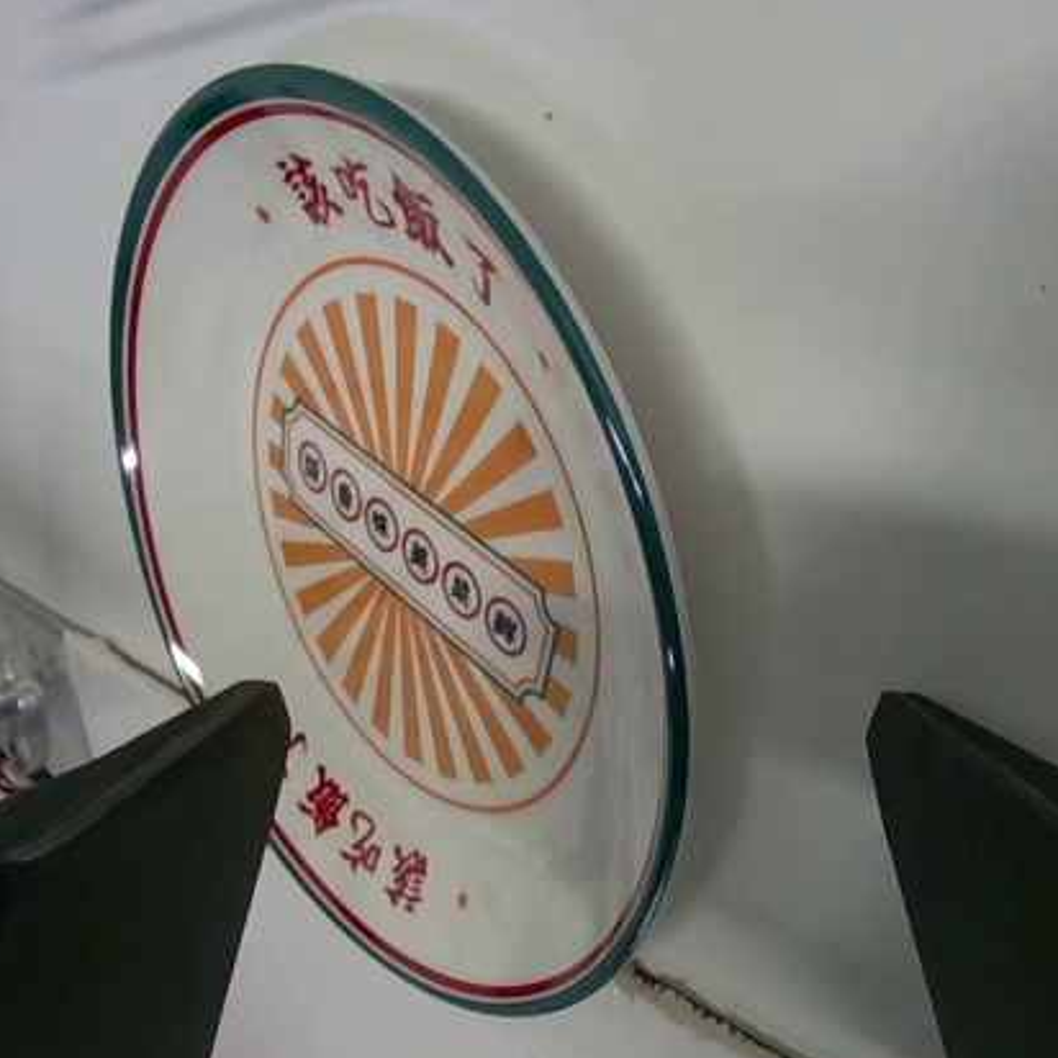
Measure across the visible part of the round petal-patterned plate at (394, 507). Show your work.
Real span: about 18.4 cm
Opposite edges: (245, 69), (557, 1005)
Apparent span = sqrt((557 - 245)^2 + (1005 - 69)^2) = 987 px
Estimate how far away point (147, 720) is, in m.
0.373
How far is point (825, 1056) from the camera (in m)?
0.179
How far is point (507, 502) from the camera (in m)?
0.193
